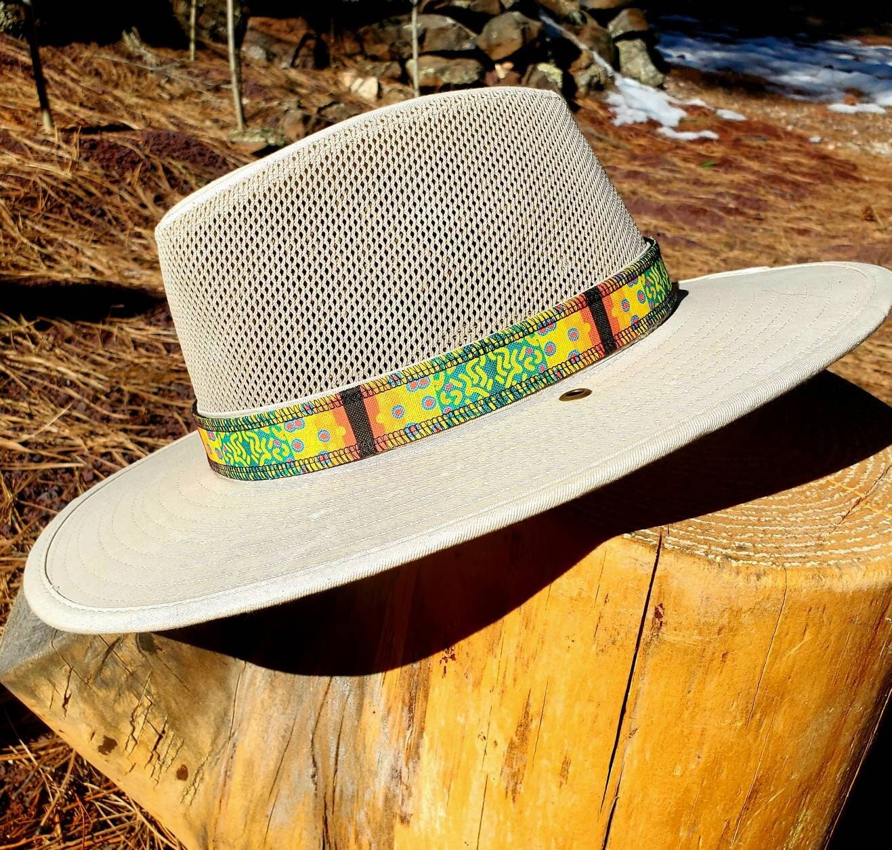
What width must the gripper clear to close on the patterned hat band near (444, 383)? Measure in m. About 0.027 m, judging by the image.
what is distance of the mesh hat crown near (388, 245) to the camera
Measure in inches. The depth is 20.3 in.
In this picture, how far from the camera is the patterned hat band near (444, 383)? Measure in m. That's 0.514 m.
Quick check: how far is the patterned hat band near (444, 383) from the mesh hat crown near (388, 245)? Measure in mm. 56 mm
